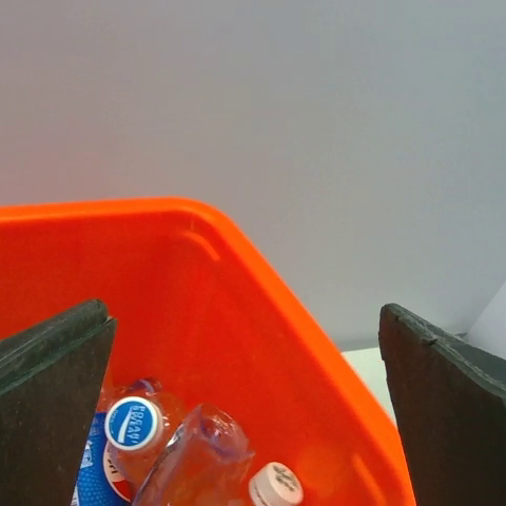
Would moving right or moving left take the gripper toward the bottle near x=147, y=411?
Left.
Moving 2.6cm along the pointing direction, do the gripper's fingertips undershoot the bottle near x=147, y=411? Reply YES or NO.
NO.
